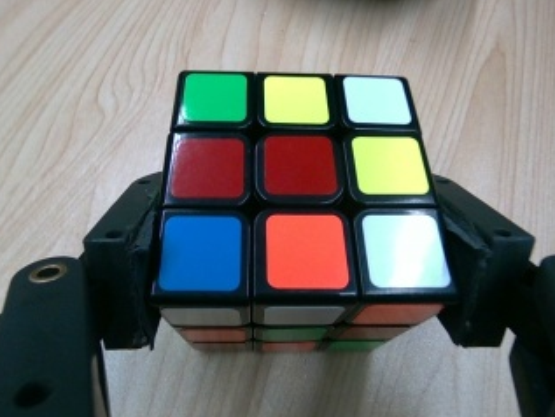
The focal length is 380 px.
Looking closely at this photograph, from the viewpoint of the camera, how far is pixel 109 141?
0.155 m

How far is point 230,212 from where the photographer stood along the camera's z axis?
79 millimetres

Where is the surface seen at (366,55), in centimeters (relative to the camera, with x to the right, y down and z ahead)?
(4.2, -7.2, 18.0)

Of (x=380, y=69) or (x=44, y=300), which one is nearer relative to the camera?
(x=44, y=300)

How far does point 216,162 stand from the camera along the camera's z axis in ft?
0.276

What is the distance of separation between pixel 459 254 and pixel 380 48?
0.439ft

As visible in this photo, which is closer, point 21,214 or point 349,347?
point 349,347

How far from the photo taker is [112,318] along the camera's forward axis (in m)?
0.076

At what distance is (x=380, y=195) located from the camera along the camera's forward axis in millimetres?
82

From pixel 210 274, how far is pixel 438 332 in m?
0.082

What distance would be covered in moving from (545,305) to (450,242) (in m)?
0.022

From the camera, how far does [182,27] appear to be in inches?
7.48

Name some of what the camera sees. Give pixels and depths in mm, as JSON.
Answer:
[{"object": "puzzle cube", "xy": [298, 193], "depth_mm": 81}]

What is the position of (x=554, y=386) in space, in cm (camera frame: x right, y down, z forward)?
(4.6, 3.0, 6.5)

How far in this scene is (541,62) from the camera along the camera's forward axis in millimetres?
178

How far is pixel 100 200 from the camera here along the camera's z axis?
141 mm

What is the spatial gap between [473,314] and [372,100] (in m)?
0.053

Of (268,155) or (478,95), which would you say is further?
(478,95)
